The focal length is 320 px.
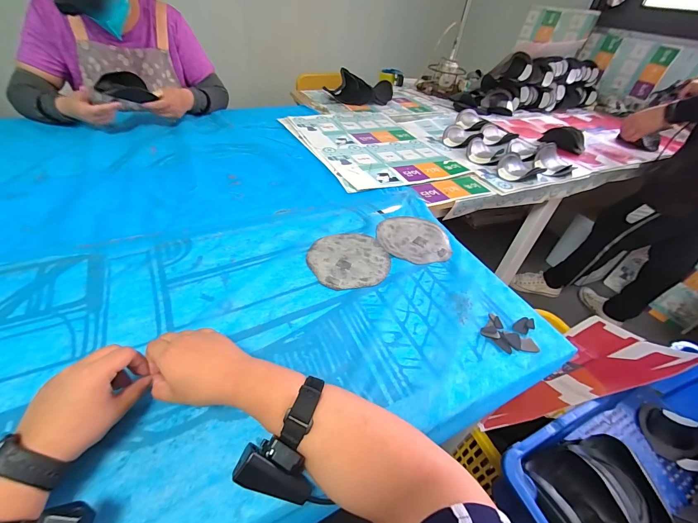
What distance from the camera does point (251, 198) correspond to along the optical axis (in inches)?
28.80

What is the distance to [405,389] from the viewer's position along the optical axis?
16.05 inches

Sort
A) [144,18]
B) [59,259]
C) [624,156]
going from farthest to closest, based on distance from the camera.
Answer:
[624,156] > [144,18] > [59,259]

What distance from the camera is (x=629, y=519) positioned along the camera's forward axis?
0.484 metres

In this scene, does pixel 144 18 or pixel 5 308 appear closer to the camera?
pixel 5 308

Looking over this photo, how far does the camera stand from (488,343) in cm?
47.6

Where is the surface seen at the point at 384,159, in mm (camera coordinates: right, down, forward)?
(109, -310, 960)

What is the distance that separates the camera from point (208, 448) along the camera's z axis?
339 mm

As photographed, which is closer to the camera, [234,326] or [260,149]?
[234,326]

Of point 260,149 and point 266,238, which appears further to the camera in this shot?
point 260,149

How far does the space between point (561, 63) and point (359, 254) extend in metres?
1.901

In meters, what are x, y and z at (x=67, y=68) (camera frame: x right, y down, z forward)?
(-0.943, -0.648, 1.058)

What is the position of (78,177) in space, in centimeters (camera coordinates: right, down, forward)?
(-64.4, -20.0, 75.2)

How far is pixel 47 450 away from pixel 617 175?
1668 mm

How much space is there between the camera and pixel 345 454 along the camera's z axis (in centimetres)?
29.4

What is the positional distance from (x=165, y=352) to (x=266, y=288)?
201 millimetres

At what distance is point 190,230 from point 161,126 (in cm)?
66.8

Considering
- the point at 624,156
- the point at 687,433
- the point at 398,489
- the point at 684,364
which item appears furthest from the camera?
the point at 624,156

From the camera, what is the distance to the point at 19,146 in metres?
0.848

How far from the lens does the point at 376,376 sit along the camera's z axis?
1.370 feet

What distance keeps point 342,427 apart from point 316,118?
1.133m

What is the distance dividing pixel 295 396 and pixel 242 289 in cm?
24.6

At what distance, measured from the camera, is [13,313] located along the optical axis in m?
0.447
